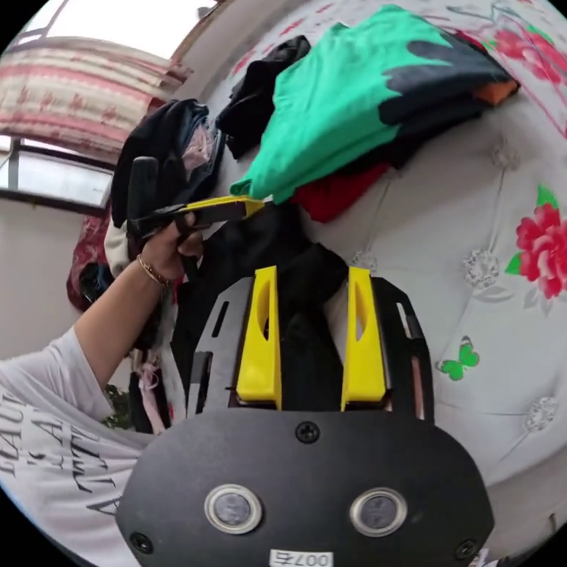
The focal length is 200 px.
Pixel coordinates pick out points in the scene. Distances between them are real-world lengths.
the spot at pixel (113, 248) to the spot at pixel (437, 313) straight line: 825mm
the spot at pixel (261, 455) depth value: 42mm
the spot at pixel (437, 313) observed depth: 140mm
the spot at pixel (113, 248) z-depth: 552mm
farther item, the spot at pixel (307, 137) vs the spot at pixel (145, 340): the spot at pixel (145, 340)
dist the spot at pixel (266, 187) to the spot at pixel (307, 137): 63mm
